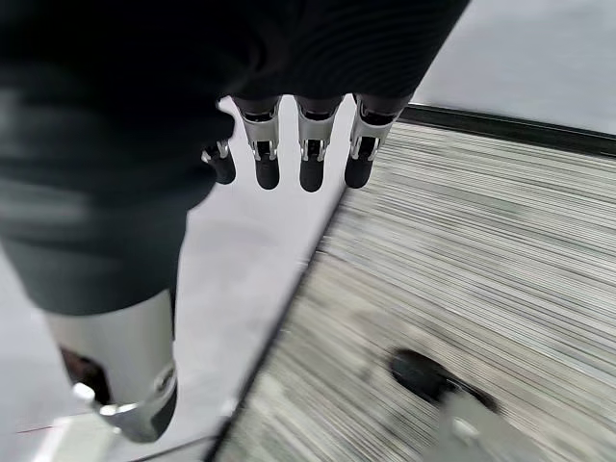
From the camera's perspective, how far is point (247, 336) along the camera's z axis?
609mm

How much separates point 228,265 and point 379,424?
0.43 meters

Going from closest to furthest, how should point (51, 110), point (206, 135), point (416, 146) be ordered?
point (51, 110) < point (206, 135) < point (416, 146)

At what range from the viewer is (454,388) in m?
0.52

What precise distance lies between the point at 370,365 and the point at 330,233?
0.989 feet

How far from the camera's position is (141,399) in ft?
0.23

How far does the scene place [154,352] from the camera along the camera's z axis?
2.67 inches

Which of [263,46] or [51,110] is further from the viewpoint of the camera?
[263,46]

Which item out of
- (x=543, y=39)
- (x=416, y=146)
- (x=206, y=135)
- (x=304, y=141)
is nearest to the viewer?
(x=206, y=135)

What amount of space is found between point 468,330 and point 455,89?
0.48 metres

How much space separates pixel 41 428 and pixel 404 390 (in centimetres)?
56.6

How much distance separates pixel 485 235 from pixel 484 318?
6.53 inches

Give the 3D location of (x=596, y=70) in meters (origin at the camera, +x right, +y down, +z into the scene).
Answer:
(0.459, -0.262, 0.443)

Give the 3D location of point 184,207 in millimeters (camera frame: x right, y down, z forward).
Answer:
(-22, -8, 62)

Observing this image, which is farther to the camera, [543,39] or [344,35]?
[543,39]

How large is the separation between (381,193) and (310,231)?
0.22 metres

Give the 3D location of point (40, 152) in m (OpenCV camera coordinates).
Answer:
(-0.034, -0.013, 0.041)

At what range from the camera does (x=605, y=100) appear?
47.3 centimetres

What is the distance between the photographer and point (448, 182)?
68.1cm

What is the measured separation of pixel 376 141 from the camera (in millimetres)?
143

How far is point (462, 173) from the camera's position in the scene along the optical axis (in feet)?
2.21

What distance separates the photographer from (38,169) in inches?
1.66

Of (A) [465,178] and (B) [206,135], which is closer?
(B) [206,135]
